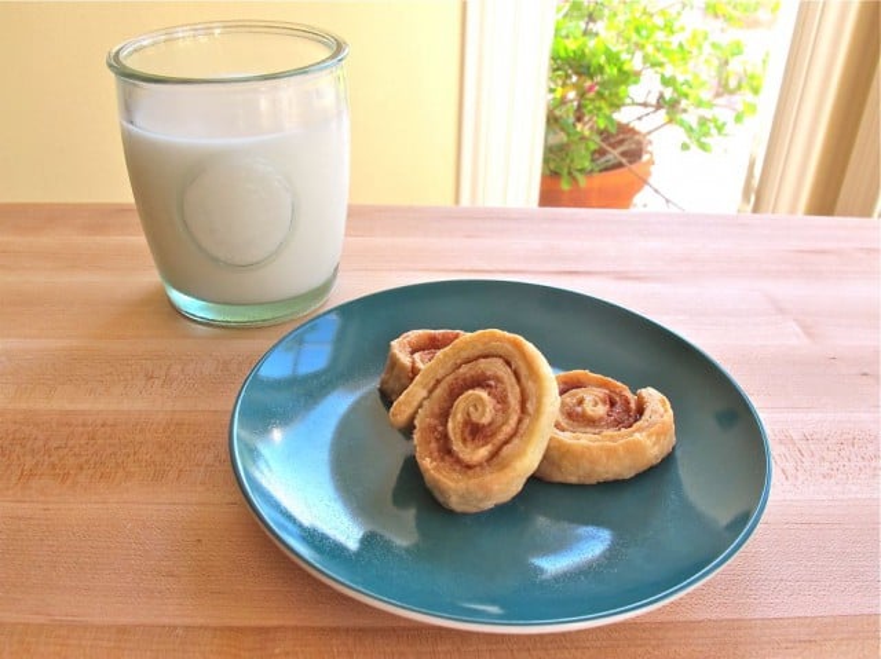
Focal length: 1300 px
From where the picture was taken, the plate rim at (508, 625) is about 37 cm away.
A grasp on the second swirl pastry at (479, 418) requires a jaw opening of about 5 cm.
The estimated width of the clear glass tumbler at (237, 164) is 9 cm.
